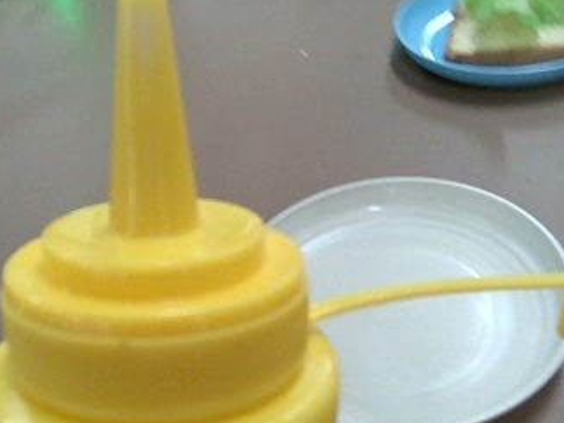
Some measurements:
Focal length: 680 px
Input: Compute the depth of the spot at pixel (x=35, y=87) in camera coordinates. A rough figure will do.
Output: Around 72 centimeters.
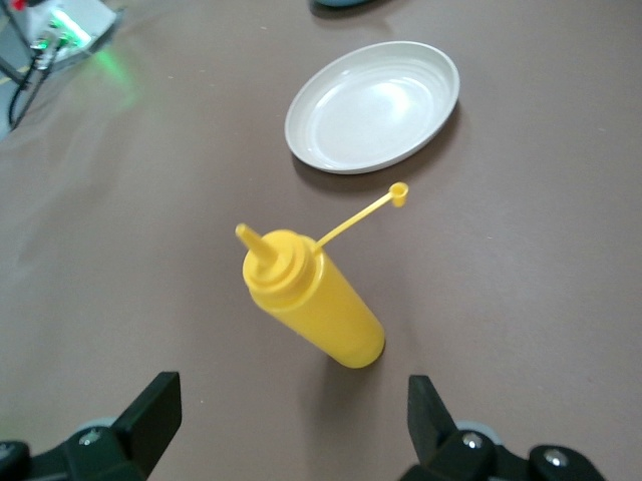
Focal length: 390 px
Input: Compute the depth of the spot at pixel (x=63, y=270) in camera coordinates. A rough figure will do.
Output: Around 53 centimeters.
